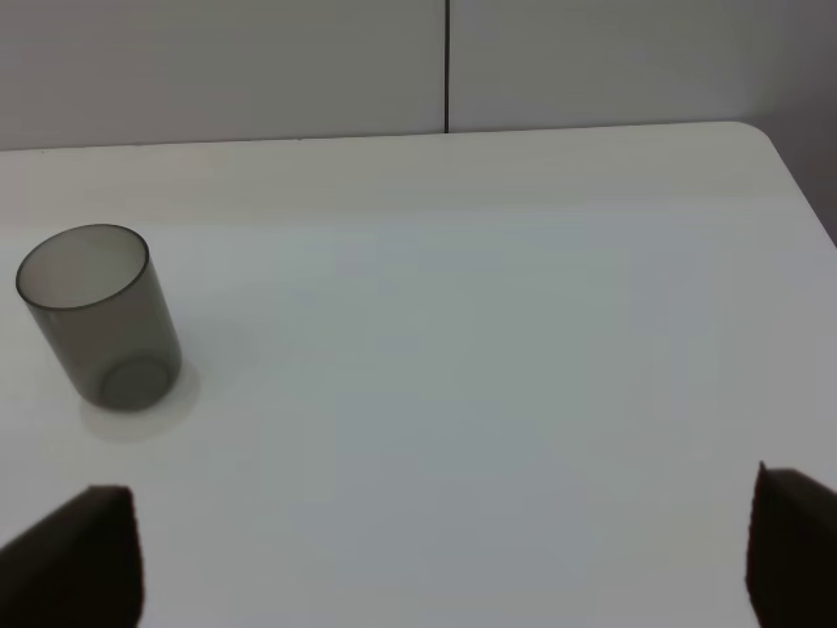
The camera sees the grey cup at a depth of 45.6 cm.
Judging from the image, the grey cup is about 10.8 cm long.
